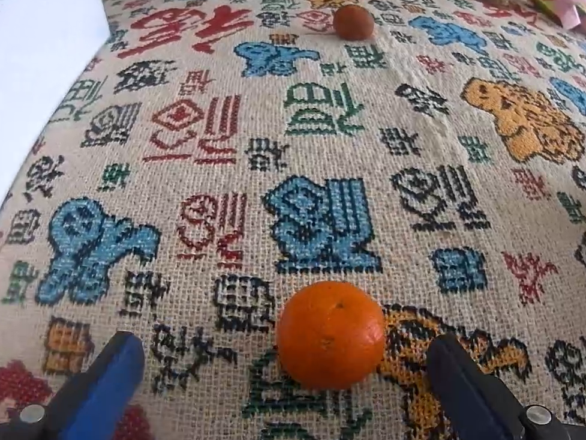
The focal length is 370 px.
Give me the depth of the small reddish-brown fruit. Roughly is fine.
About 24 cm

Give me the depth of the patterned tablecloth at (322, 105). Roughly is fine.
About 20 cm

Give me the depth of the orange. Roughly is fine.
About 10 cm

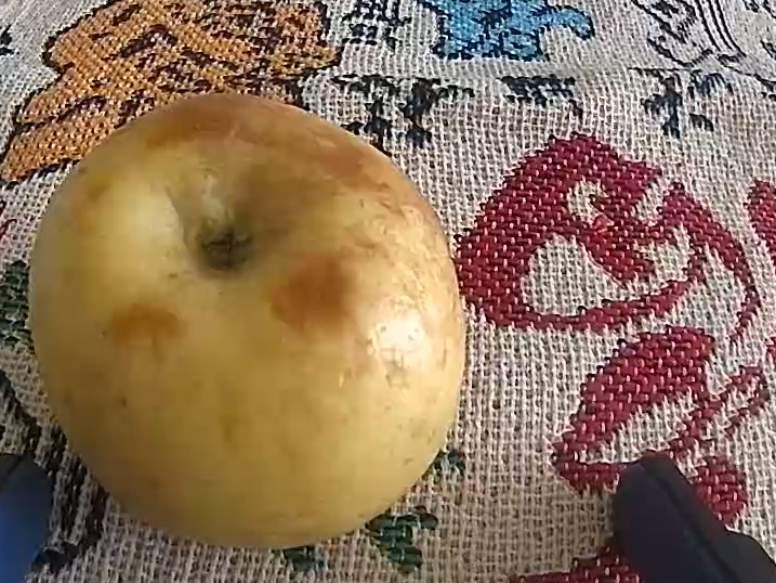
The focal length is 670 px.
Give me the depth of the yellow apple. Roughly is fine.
About 7 cm

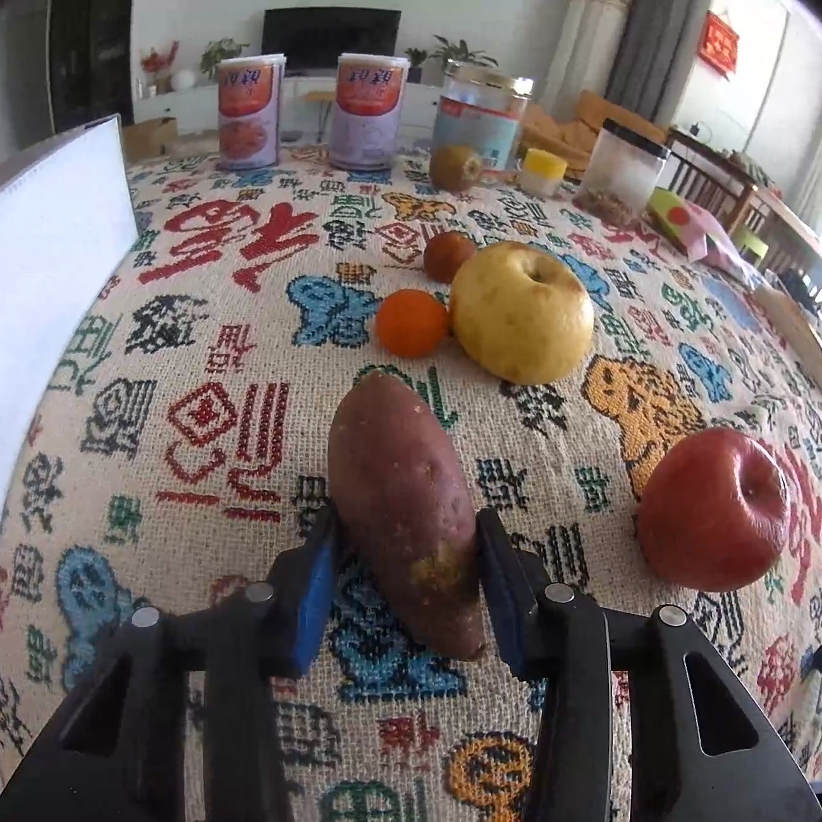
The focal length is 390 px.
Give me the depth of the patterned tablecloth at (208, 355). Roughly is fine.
About 16 cm

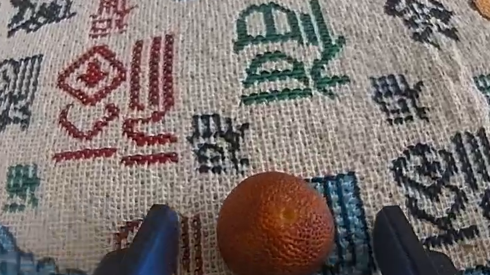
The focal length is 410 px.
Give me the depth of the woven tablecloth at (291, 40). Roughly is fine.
About 17 cm

